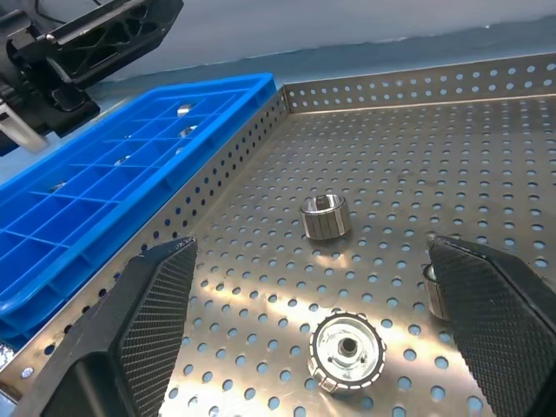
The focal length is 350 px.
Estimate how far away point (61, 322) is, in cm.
24.2
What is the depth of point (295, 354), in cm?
21.5
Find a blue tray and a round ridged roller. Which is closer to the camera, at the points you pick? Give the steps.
Blue tray: pixel (74, 208), depth ≈ 37.8 cm
Round ridged roller: pixel (325, 213), depth ≈ 26.6 cm
Comparison: 26.6 < 37.8
Answer: round ridged roller
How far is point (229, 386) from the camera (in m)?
0.211
